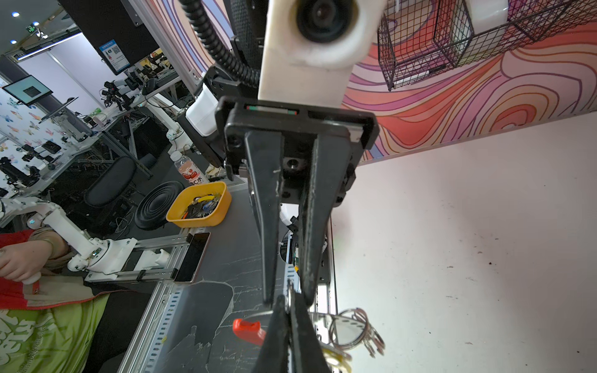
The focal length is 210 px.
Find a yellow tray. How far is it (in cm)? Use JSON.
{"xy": [196, 191], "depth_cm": 86.1}
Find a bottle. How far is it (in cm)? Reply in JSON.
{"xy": [185, 165], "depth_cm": 83.8}
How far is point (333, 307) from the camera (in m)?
0.462
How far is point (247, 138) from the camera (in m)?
0.115
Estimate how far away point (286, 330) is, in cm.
7.2
